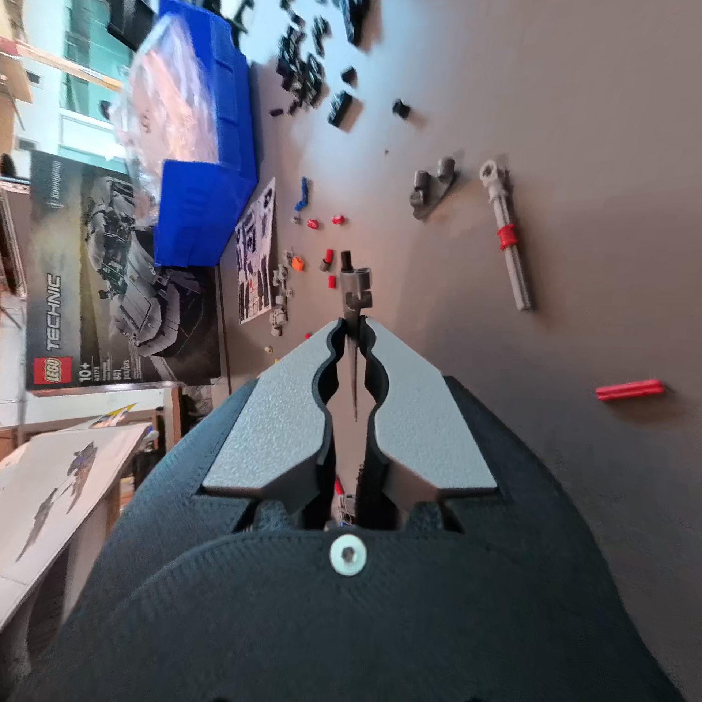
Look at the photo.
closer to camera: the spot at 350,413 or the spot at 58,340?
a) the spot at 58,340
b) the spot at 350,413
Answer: b) the spot at 350,413
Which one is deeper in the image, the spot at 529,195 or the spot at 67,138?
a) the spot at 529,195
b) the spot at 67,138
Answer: b) the spot at 67,138
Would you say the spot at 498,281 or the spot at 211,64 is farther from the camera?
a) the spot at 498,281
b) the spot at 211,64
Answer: b) the spot at 211,64
